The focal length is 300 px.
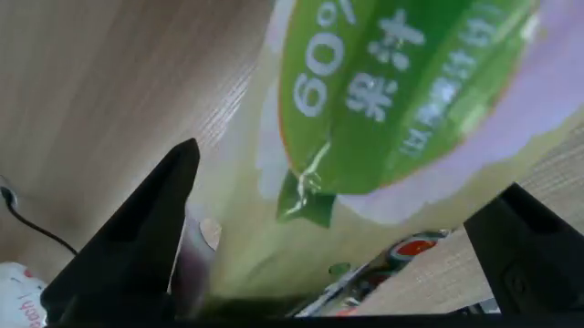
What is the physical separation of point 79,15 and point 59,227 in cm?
28.9

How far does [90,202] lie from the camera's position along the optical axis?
1.197 ft

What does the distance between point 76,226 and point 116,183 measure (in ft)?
0.401

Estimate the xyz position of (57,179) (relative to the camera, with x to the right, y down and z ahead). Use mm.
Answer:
(-299, 22, 377)

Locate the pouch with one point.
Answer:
[383, 118]

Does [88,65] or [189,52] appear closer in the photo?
[189,52]

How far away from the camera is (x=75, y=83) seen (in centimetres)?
31.1

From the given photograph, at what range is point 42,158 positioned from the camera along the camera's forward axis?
0.375 m

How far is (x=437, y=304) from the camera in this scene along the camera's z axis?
23.9 centimetres

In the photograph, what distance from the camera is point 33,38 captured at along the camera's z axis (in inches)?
12.37

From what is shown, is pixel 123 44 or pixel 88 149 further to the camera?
pixel 88 149

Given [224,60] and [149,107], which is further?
[149,107]

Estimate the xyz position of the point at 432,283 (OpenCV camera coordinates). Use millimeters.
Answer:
(112, 97, 235)

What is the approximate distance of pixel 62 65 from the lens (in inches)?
12.20

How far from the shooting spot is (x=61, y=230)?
0.410 meters

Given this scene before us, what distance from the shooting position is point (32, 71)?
33.1cm

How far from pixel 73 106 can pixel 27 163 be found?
0.477 ft
